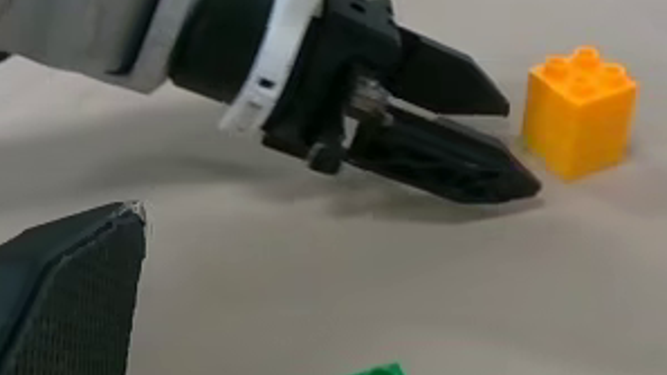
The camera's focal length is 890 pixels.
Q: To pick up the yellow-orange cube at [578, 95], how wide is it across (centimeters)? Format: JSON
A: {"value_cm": 4.0}
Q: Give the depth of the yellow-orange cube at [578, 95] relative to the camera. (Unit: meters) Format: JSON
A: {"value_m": 0.327}
